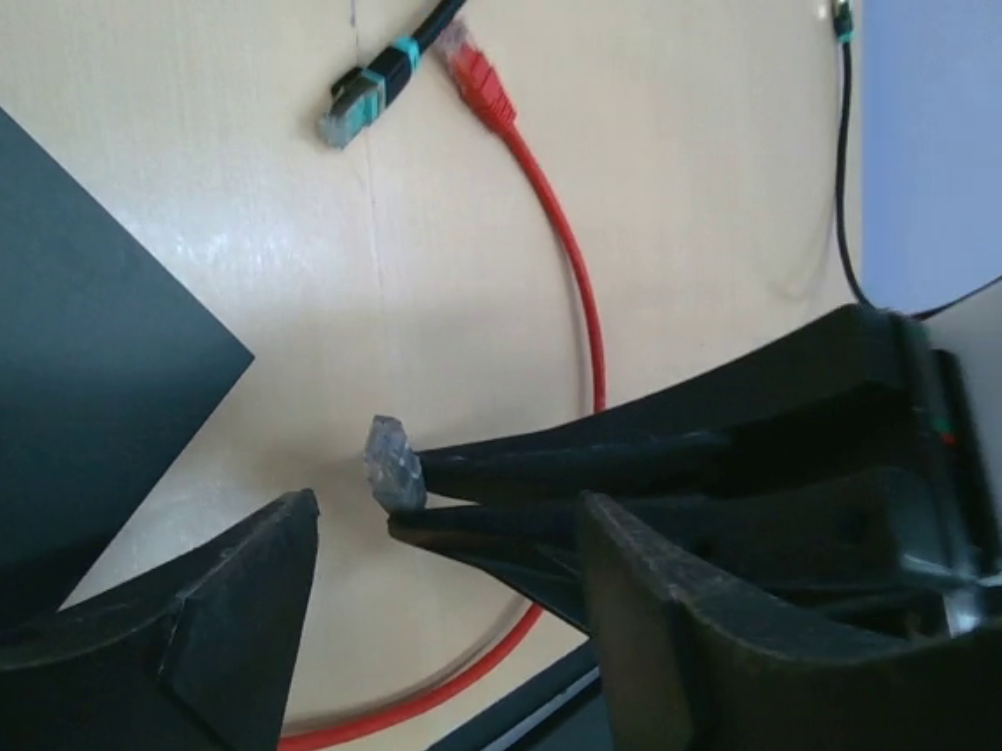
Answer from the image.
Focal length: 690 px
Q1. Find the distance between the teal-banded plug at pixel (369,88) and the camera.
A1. 21.0 centimetres

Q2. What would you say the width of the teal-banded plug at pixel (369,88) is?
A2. 1.5 centimetres

